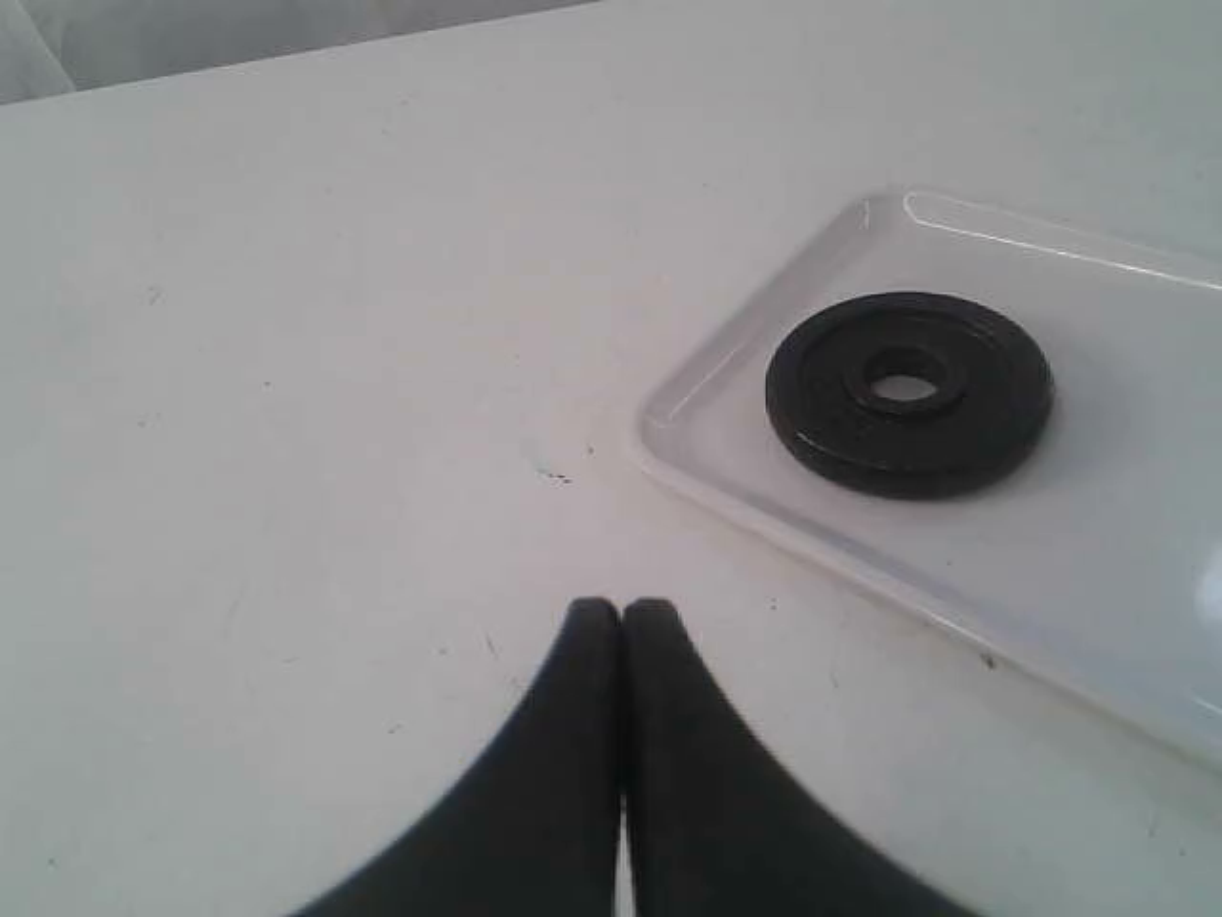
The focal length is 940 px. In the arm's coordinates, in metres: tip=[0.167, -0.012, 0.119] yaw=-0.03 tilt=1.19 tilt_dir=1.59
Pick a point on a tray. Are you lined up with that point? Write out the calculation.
Tray: pixel (1079, 547)
Spot straight below the gripper: below the image
Gap right in the image ≈ 0.120 m
Gap up in the image ≈ 0.109 m
Image right, in the arm's axes = (cos(yaw), sin(yaw)) = (cos(-0.03), sin(-0.03)) = (1.000, -0.030)
Image up, in the arm's axes = (-sin(yaw), cos(yaw)) = (0.030, 1.000)
Move = gap right × image right + gap up × image up = 0.120 × (1.000, -0.030) + 0.109 × (0.030, 1.000) = (0.123, 0.105) m
New position = tip + move = (0.167, -0.012) + (0.123, 0.105) = (0.290, 0.093) m
Length of the move = √(0.123² + 0.105²) = 0.162 m
Lined up (within 0.02 m)? 0.162 ≥ 0.02, so no
